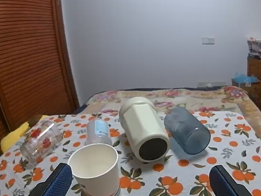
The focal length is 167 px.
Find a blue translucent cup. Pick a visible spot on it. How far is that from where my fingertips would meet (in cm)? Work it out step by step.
Where the fingertips would meet: pixel (142, 163), depth: about 12.9 cm
Blue translucent cup: pixel (186, 130), depth: about 31.0 cm
Forward = object depth - fingertip depth = 31.0 - 12.9 = 18.1 cm
Right of the fingertips: about 8.6 cm
Down from the fingertips: about -1.0 cm
Distance = sqrt(forward^2 + right^2 + down^2) = sqrt(18.1^2 + 8.6^2 + (-1.0)^2) = 20.1 cm
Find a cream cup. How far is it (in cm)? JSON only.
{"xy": [144, 129], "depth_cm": 29.6}
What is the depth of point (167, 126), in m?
0.364
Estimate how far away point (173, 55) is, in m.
2.065
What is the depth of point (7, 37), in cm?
67.1
